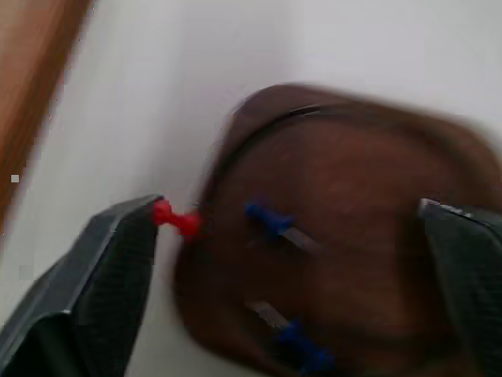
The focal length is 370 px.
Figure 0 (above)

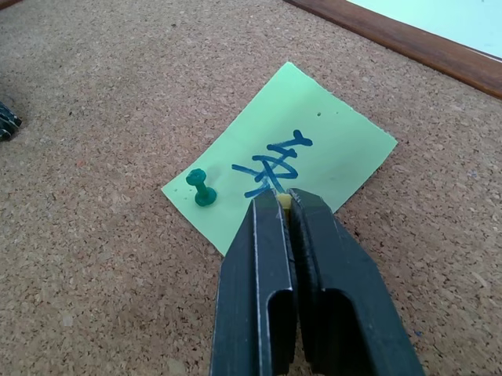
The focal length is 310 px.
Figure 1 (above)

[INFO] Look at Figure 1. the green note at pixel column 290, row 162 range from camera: 120 millimeters.
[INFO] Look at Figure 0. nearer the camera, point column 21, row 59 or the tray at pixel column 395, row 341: The tray at pixel column 395, row 341.
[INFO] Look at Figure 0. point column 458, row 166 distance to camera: 112 millimeters.
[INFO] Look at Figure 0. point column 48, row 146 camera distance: 135 millimeters.
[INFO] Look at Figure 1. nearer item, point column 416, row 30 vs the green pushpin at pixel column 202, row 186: The green pushpin at pixel column 202, row 186.
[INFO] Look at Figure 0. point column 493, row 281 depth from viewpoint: 71 millimeters.
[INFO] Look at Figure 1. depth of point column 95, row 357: 90 millimeters.
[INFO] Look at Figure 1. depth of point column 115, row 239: 110 millimeters.
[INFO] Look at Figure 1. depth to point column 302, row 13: 173 millimeters.
